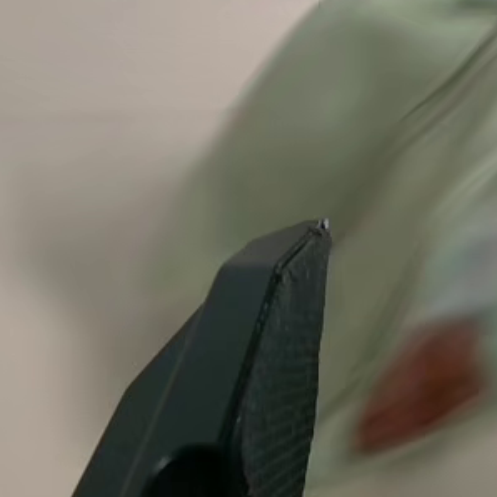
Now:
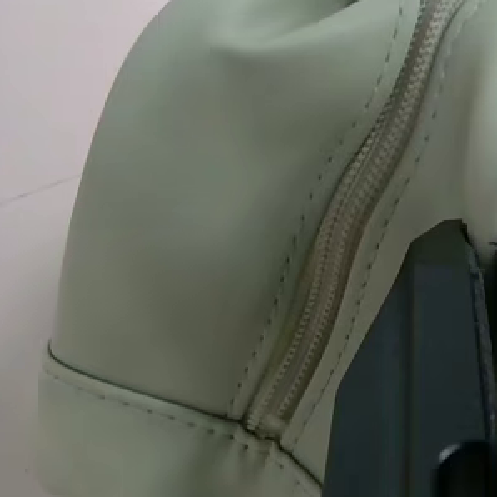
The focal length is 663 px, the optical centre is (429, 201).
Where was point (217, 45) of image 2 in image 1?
[376, 40]
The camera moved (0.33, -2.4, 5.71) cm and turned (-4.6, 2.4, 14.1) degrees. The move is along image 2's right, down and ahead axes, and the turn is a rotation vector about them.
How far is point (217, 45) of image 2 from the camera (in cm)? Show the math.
Match in image 1: (376, 40)
Lens distortion: small
Without the rotation = (376, 40) rotated by (4.6, -2.4, -14.1) degrees = (301, 4)
Disparity in x = 301 - 217 = 84 px
Pixels from centre = 301 - 429 = -128 px
Depth = (focal length * move right - pixels from centre * move ahead) / disparity = (663 * 0.33 - (-128) * 5.71) / 84 = (218.79 - (-730.88)) / 84 = 949.67 / 84 = 11.3 cm
